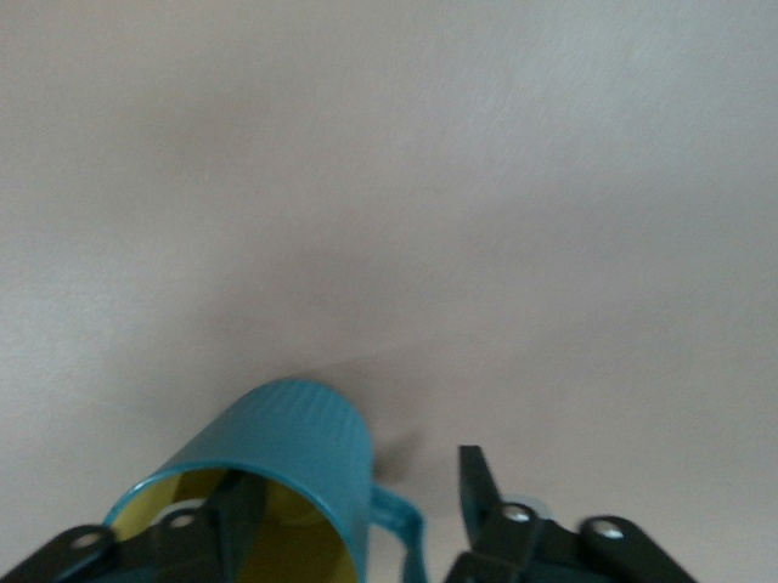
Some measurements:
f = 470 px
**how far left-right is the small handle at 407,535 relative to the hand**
Right: 0.018 m.

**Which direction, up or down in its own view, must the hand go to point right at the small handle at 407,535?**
Down.

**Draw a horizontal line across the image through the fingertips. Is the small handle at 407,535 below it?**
Yes.

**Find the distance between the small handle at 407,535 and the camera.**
0.205 m.

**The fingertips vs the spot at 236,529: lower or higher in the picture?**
Higher.

